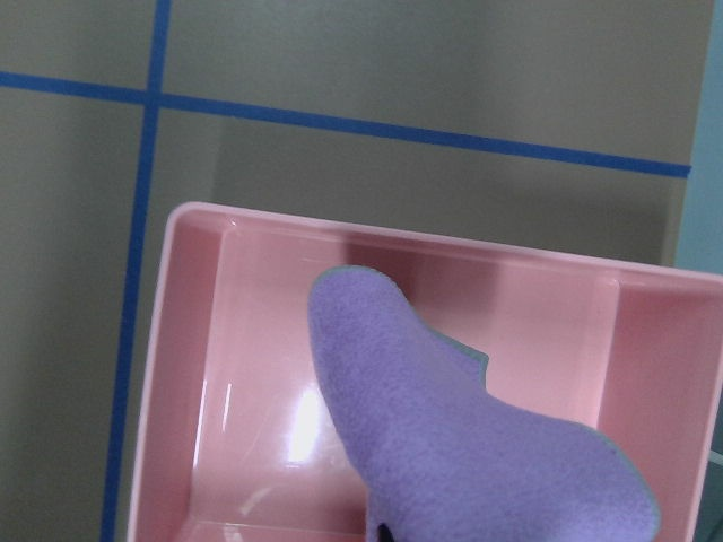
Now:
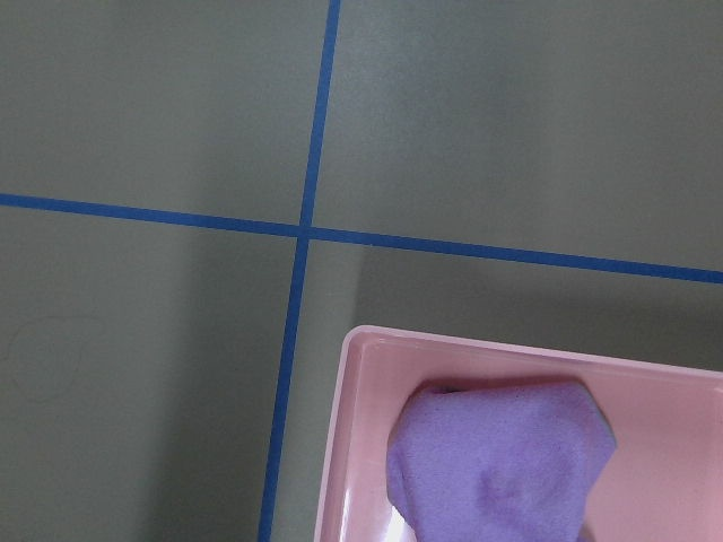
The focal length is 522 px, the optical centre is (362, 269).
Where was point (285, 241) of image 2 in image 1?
[129, 107]
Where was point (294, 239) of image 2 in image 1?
[140, 106]
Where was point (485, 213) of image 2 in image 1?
[366, 83]
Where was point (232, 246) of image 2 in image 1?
[64, 114]
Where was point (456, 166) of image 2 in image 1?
[335, 24]
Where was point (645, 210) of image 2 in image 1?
[544, 86]
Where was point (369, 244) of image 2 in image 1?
[232, 115]
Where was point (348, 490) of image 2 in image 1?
[209, 387]
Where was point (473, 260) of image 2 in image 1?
[352, 137]
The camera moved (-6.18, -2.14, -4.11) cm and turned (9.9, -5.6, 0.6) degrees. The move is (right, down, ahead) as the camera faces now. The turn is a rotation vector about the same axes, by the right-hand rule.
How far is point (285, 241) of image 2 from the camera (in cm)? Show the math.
Same point in image 1: (129, 107)
Lens distortion: small
Corrected for the turn = (129, 107) rotated by (-9.9, 5.6, -0.6) degrees = (194, 208)
Shift in x = 194 - 285 = -91 px
Pixels from centre = 194 - 362 = -168 px
Depth = (focal length * move right - pixels from centre * move ahead) / shift = (522 * (-6.18) - (-168) * (-4.11)) / (-91) = (-3225.96 - 690.48) / (-91) = -3916.44 / (-91) = 43.0 cm
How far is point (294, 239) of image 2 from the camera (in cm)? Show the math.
Same point in image 1: (140, 106)
Lens distortion: small
Corrected for the turn = (140, 106) rotated by (-9.9, 5.6, -0.6) degrees = (204, 207)
Shift in x = 204 - 294 = -90 px
Pixels from centre = 204 - 362 = -158 px
Depth = (focal length * move right - pixels from centre * move ahead) / shift = (522 * (-6.18) - (-158) * (-4.11)) / (-90) = (-3225.96 - 649.38) / (-90) = -3875.34 / (-90) = 43.1 cm
